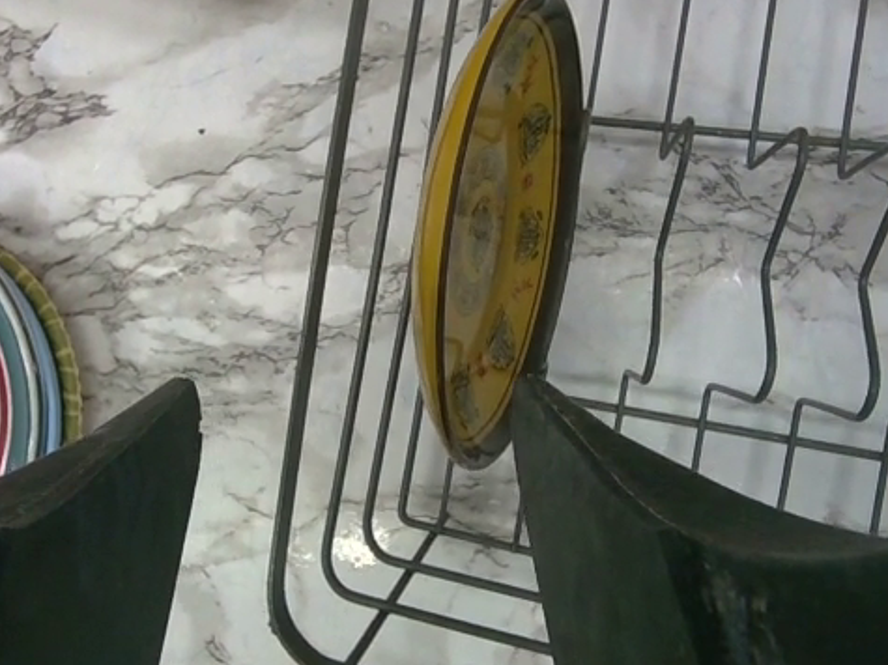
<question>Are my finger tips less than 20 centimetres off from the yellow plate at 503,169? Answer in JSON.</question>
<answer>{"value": true}</answer>
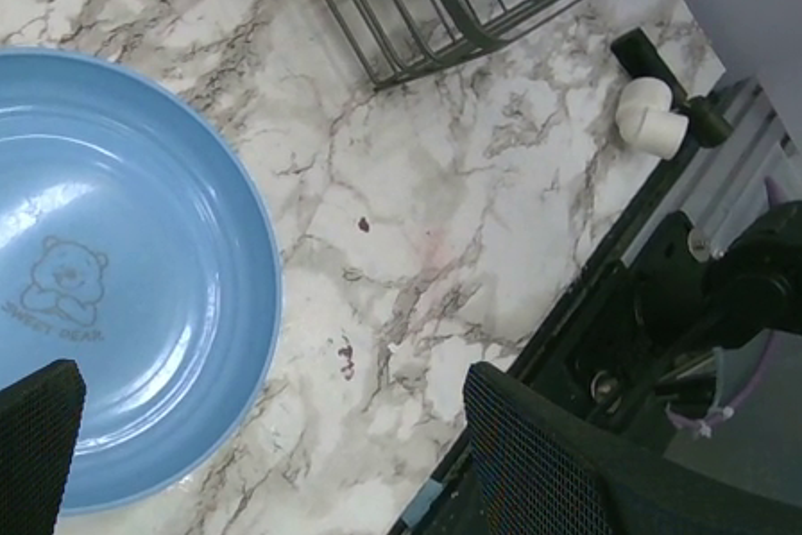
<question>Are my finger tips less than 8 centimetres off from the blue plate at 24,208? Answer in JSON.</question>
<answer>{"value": false}</answer>
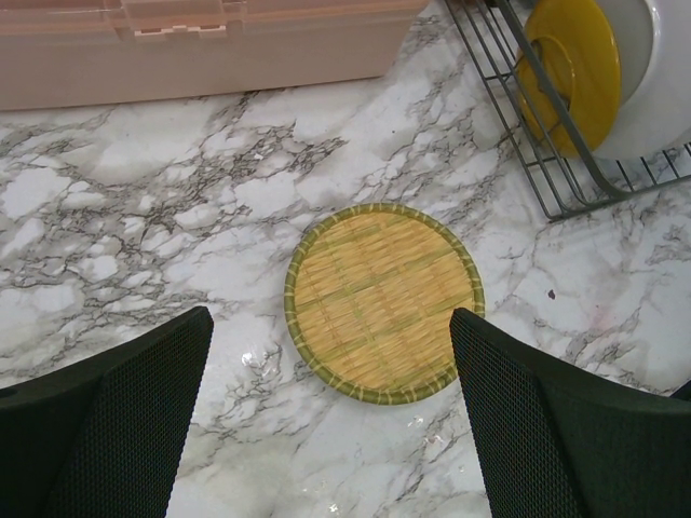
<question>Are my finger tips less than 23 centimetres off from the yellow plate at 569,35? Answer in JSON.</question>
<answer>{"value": false}</answer>
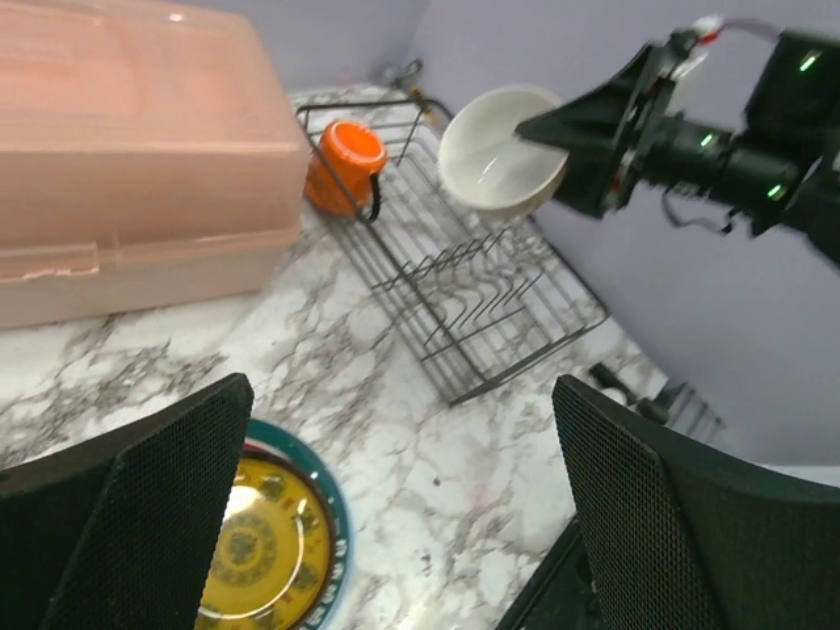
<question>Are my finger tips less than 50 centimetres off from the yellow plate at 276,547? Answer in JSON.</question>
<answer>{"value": true}</answer>
